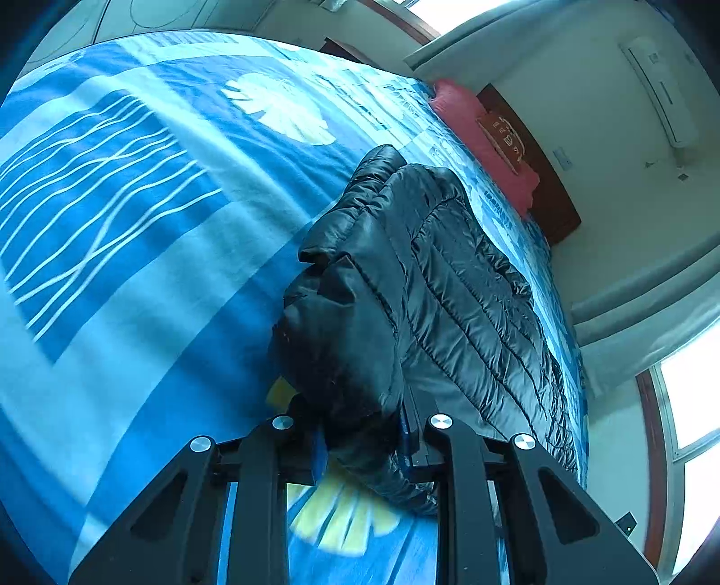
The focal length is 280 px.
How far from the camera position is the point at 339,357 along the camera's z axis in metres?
0.081

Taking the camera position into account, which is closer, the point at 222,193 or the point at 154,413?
the point at 154,413

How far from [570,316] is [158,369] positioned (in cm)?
136.2

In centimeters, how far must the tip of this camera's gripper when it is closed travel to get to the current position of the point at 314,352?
5.5

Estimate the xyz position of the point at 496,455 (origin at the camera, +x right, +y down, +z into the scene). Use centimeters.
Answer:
(3.8, 4.4, 6.4)

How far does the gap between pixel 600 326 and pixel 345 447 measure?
1171 mm

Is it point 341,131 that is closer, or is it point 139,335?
point 139,335

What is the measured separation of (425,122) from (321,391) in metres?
0.917

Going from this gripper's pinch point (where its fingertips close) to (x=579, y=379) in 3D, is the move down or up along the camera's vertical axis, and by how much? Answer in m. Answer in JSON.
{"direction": "down", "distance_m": 0.266}

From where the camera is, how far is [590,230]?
133.3cm

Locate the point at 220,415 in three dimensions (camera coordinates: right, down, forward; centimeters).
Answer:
(-6.6, 5.3, 10.7)

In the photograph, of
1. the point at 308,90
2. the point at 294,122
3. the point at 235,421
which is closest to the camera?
the point at 235,421

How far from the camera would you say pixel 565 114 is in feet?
3.536

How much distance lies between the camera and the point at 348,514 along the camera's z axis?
0.124 metres

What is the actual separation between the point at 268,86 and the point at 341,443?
0.356 metres

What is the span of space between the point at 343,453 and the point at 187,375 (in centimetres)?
7.7

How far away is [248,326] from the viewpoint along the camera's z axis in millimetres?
136

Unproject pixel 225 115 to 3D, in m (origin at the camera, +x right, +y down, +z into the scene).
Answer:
(-0.119, -0.160, 0.177)

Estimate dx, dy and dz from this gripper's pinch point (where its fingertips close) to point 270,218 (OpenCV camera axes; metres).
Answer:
(-0.062, -0.090, 0.043)

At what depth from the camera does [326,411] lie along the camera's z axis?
0.084 meters

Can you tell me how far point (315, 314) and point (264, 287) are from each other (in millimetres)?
80

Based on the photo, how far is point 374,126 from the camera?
399mm

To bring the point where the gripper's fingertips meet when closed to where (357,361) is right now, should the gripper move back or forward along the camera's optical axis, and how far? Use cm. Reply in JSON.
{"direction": "back", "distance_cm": 4.8}

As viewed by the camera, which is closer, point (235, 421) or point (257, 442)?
point (257, 442)

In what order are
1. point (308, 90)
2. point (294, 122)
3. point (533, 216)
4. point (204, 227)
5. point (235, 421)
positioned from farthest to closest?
point (533, 216), point (308, 90), point (294, 122), point (204, 227), point (235, 421)

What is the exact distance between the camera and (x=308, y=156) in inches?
9.04

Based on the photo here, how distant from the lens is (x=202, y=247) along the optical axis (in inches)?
5.23
